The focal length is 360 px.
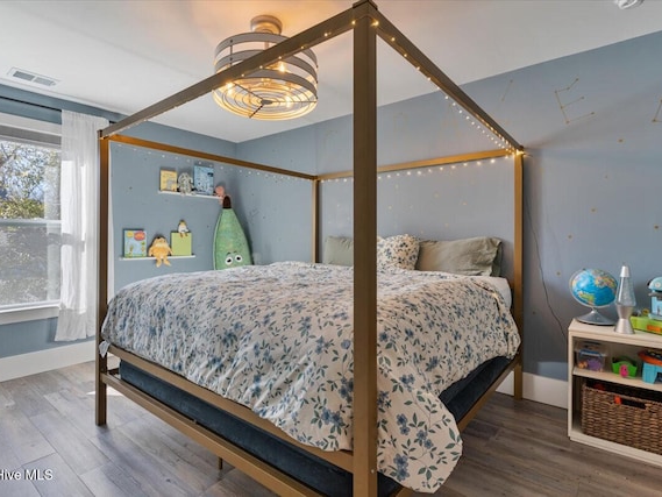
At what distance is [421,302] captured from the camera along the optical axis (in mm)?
1475

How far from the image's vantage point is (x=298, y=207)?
387cm

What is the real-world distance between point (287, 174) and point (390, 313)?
7.27ft

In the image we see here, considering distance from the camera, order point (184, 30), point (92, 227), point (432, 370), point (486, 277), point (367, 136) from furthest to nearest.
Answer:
point (92, 227), point (486, 277), point (184, 30), point (432, 370), point (367, 136)

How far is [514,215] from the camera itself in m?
2.52

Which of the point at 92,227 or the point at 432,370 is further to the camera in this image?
the point at 92,227

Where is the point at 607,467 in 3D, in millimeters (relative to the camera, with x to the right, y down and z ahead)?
(1302, 1030, 1759)

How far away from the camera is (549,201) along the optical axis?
2462 mm

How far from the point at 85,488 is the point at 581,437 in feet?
7.92

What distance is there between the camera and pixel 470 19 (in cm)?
197

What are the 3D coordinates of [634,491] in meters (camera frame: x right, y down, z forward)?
(1.29, 1.03, 1.59)

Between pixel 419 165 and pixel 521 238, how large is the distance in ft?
3.04

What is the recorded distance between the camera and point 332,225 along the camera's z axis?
3569mm

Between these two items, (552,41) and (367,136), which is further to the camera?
(552,41)

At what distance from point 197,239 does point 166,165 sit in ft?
2.79

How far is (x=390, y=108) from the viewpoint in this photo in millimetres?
3201

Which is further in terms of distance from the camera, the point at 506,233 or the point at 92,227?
the point at 92,227

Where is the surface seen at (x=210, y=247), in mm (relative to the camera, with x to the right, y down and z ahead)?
(-1415, -14, 4196)

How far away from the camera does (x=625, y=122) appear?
87.3 inches

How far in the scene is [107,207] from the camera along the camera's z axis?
82.0 inches

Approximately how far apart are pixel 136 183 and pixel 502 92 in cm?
330

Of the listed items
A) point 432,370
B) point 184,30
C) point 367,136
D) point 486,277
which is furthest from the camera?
point 486,277

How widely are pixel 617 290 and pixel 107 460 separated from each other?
109 inches
